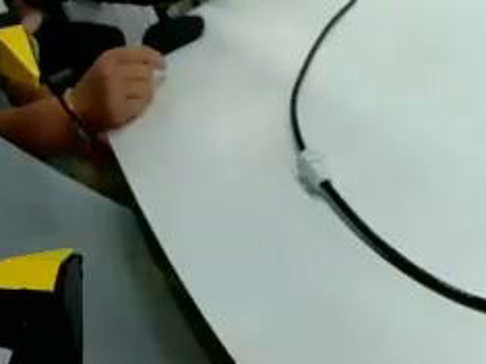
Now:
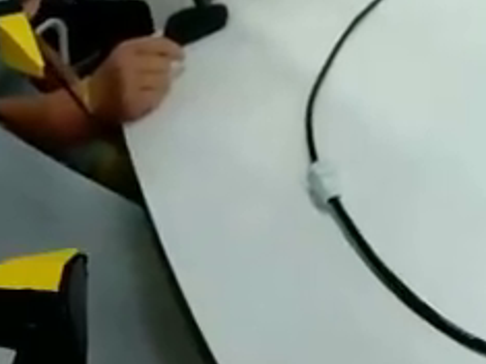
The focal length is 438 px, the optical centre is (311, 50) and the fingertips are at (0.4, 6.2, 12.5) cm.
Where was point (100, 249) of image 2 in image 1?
[93, 250]
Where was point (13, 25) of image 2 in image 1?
[11, 37]
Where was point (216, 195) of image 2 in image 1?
[208, 191]
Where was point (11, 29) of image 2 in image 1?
[8, 41]
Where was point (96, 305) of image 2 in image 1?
[90, 305]
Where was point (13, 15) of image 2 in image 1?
[12, 27]
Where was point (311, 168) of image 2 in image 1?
[300, 156]
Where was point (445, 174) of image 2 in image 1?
[430, 156]
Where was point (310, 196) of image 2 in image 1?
[301, 183]
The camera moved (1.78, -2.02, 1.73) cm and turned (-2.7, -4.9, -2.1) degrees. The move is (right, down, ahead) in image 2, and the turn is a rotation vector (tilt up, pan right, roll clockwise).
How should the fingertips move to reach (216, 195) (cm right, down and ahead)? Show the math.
Match in image 1: (208, 191)
Lens distortion: large, but it mostly cancels out here
With the camera's turn undone = (208, 191) rotated by (2.7, 4.9, 2.1) degrees = (243, 163)
Shift in y = 163 - 195 = -32 px
Pixels from centre = 163 - 50 = 113 px
Depth = (focal length × move down - pixels from centre × move ahead) / shift = (438 × (-2.02) - 113 × 1.73) / (-32) = (-884.76 - 195.49) / (-32) = -1080.25 / (-32) = 33.8 cm
Right of the camera ≈ -7.8 cm
Down from the camera ≈ 11.8 cm
From the fingertips = (right, down, depth) - fingertips = (-7.8, 11.8, 33.8) - (0.4, 6.2, 12.5) = (-8.2, 5.6, 21.3) cm
Would the fingertips close on that exact spot? no
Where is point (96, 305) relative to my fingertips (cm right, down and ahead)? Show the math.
Match in image 1: (90, 305)
Lens distortion: too large to triangulate
Depth ≈ 24.6 cm
Right of the camera ≈ -15.4 cm
Down from the camera ≈ 18.1 cm
From the fingertips = (right, down, depth) - fingertips = (-15.4, 18.1, 24.6) - (0.4, 6.2, 12.5) = (-15.8, 11.9, 12.1) cm
Would the fingertips close on that exact spot? no
